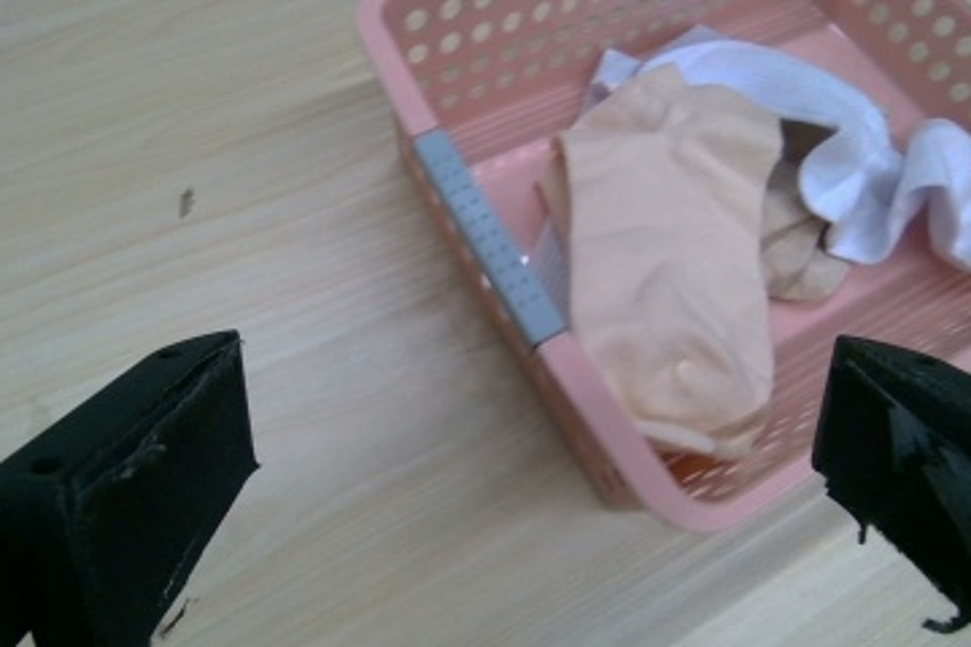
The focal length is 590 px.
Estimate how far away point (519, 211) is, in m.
0.275
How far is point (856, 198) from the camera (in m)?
0.259
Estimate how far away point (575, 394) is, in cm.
16.1
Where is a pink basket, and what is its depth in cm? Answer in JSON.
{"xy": [484, 60], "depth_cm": 26.3}
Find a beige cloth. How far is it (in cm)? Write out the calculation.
Location: (670, 155)
Opposite edges: (570, 258), (759, 265)
Size in the image = √((759 - 570)² + (265 - 258)²) = 189 px
Real size ≈ 8.0 cm
Distance = focal length × real size / size in the image = 590 × 8.0 / 189 = 25.0 cm
